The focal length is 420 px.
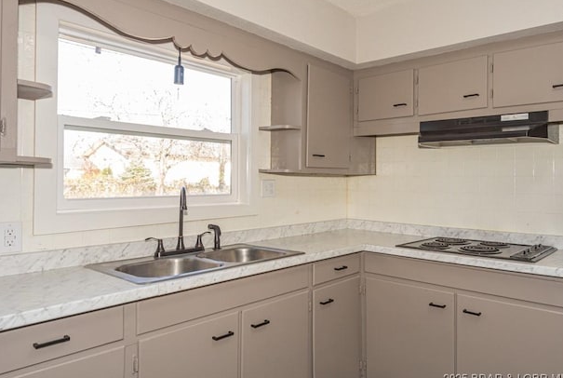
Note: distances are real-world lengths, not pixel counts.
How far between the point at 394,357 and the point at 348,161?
137cm

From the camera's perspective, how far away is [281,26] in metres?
2.48

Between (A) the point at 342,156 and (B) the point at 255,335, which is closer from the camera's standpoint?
(B) the point at 255,335

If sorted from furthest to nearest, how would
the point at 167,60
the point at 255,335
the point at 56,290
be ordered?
the point at 167,60
the point at 255,335
the point at 56,290

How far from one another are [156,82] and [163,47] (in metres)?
0.19

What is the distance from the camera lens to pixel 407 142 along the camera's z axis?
10.5ft

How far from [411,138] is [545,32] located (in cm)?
109

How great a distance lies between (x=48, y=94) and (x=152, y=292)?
3.12 feet

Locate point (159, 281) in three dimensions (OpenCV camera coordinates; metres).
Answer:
(-0.47, 0.36, 1.59)

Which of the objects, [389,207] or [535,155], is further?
[389,207]

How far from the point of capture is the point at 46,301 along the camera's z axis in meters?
1.35

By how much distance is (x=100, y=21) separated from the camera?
1.87 metres

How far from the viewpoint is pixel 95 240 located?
196 centimetres

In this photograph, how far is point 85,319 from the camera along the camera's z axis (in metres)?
1.38

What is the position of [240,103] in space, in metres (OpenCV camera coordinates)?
(-0.27, -0.56, 2.74)

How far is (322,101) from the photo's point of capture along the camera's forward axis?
288 centimetres

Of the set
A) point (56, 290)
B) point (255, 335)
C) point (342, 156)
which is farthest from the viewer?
point (342, 156)

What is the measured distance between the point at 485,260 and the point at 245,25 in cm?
182

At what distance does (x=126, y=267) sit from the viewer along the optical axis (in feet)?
6.27

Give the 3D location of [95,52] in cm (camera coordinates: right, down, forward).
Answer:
(-93, -68, 207)

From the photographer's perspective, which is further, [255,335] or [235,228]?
[235,228]

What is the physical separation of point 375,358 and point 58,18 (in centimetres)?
254

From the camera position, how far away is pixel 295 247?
2.50m
